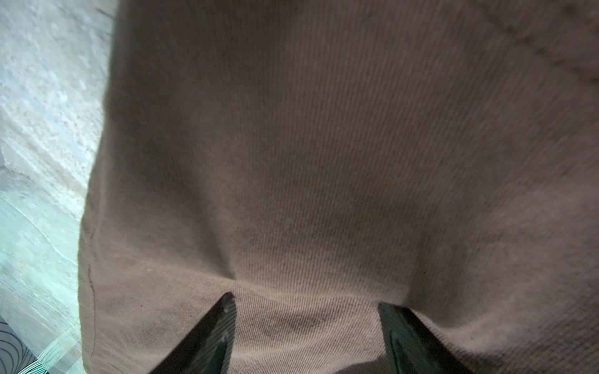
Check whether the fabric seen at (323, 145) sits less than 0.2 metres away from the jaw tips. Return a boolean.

True

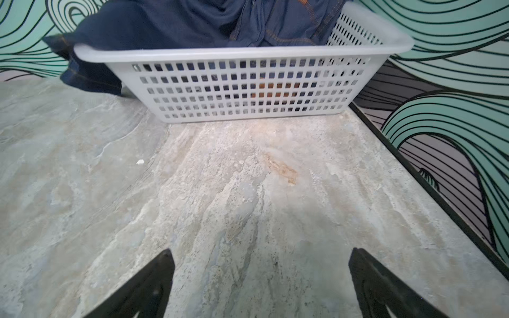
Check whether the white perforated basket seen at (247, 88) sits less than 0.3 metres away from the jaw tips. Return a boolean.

True

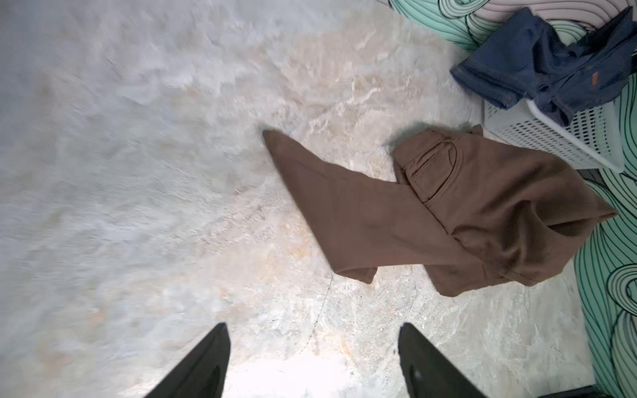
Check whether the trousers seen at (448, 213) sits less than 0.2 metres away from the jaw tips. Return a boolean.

False

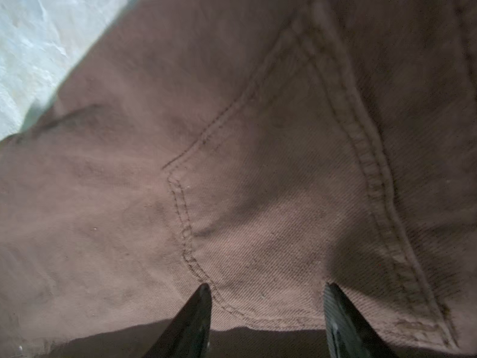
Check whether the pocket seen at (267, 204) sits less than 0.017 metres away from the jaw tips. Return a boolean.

False

